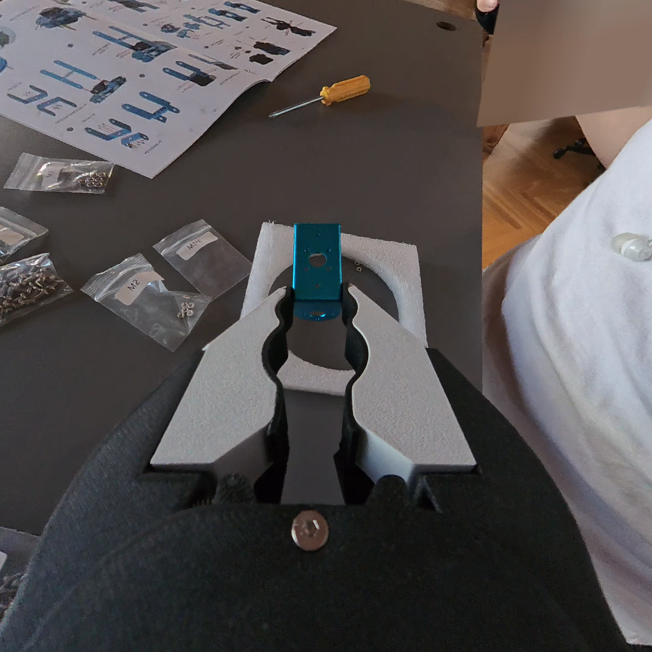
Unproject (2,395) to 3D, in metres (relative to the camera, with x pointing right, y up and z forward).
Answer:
(-0.165, -0.035, 0.154)

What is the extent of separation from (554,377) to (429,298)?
9.1cm

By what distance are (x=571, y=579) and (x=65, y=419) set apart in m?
0.199

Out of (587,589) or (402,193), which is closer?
(587,589)

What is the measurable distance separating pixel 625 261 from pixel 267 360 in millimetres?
210

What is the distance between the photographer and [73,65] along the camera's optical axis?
290 millimetres

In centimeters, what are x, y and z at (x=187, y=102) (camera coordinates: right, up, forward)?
(-13.5, 21.9, 29.0)

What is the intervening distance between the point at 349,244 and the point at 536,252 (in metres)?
0.137

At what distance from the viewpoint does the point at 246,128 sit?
29.4 cm

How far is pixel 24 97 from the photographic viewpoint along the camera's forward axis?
266 mm

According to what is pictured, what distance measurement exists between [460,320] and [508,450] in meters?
0.166

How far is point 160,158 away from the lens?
0.838 ft

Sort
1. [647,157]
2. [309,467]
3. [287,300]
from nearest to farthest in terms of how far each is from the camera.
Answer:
[287,300], [309,467], [647,157]

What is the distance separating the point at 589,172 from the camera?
2531 mm

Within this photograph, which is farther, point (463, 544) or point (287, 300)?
point (287, 300)

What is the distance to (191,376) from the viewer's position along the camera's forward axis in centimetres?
8.5

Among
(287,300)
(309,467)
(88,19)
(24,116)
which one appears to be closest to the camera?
(287,300)

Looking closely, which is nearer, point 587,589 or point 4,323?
point 587,589

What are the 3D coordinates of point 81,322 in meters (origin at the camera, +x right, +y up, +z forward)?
(-0.145, 0.003, 0.178)

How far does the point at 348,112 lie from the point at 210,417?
0.373 metres

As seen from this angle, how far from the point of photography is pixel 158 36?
0.351 meters

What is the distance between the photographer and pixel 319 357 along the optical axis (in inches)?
7.51

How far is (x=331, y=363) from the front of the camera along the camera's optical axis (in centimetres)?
19.0
